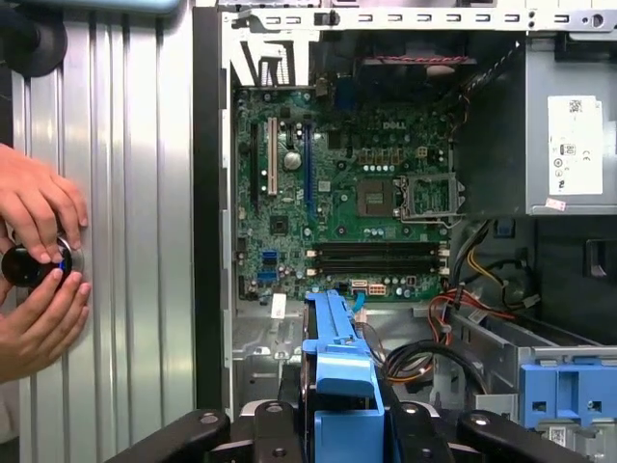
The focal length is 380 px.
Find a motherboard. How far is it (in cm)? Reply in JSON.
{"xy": [345, 193], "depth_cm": 44.0}
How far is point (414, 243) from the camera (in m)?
0.436
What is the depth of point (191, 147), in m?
0.287
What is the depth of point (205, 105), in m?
0.282
